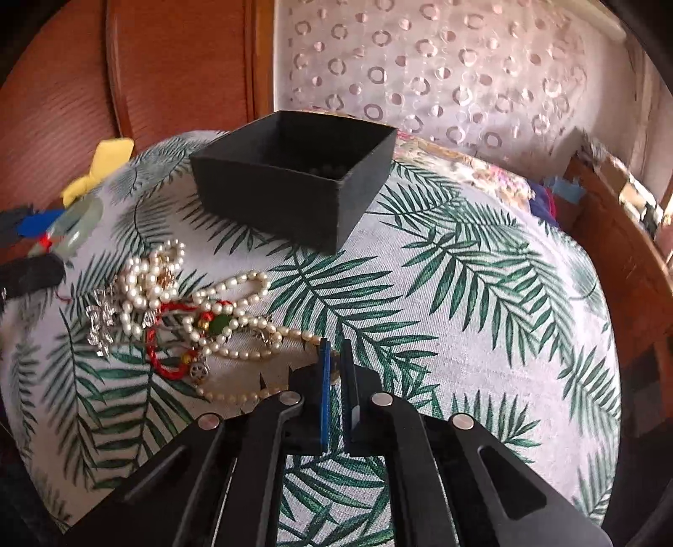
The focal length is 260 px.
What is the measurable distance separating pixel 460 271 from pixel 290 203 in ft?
0.413

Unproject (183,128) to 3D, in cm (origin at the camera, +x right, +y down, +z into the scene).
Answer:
(-61.8, -63.1, 78.1)

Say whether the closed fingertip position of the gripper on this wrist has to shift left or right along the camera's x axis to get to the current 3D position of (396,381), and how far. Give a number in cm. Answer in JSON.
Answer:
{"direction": "right", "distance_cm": 3.0}

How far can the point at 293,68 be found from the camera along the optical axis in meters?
1.579

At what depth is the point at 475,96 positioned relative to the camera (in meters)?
1.256

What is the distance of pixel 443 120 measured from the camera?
151.0 centimetres

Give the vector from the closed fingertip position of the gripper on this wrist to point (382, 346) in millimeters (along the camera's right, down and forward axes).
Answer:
(24, -3, 4)

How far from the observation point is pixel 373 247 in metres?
0.179

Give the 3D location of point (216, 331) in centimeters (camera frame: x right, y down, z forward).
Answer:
(-6.3, 2.5, 12.6)

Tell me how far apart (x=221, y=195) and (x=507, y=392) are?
0.761ft

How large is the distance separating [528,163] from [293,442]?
86.58 inches

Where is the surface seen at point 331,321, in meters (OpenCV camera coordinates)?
(-0.002, 0.021, 0.141)

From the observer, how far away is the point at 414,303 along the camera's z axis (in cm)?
15.2

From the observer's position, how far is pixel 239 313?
0.134 metres

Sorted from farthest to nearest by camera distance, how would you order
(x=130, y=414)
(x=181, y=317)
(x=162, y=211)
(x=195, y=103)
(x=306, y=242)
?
1. (x=195, y=103)
2. (x=162, y=211)
3. (x=306, y=242)
4. (x=181, y=317)
5. (x=130, y=414)

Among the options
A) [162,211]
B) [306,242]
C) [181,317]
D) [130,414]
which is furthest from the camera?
[162,211]

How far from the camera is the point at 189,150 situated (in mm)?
301

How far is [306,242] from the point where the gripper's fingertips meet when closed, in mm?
79

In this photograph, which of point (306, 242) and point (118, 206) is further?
point (118, 206)

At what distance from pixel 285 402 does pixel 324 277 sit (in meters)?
0.096

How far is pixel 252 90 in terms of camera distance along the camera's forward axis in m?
1.004

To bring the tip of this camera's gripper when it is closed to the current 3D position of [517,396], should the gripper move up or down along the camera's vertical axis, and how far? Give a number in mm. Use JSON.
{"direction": "down", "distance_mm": 29}

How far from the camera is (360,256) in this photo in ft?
0.570

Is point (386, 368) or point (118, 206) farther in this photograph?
point (118, 206)

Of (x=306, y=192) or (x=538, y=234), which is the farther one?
(x=538, y=234)

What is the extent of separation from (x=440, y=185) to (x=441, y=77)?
5.889ft

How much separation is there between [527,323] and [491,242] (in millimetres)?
83
